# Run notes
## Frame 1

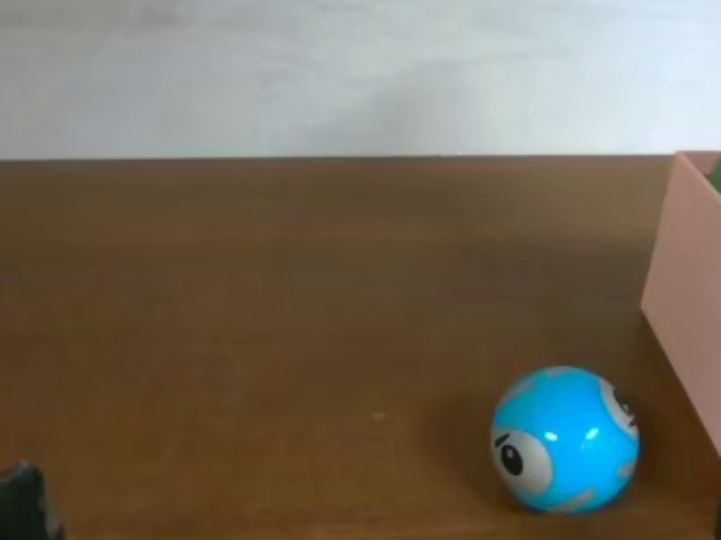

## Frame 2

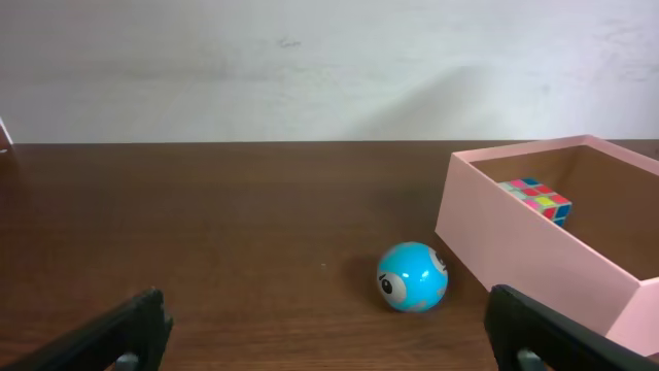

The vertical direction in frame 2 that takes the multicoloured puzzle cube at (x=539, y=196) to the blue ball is down.
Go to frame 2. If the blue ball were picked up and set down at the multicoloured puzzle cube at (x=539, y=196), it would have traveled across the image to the right.
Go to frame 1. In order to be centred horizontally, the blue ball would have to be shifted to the left.
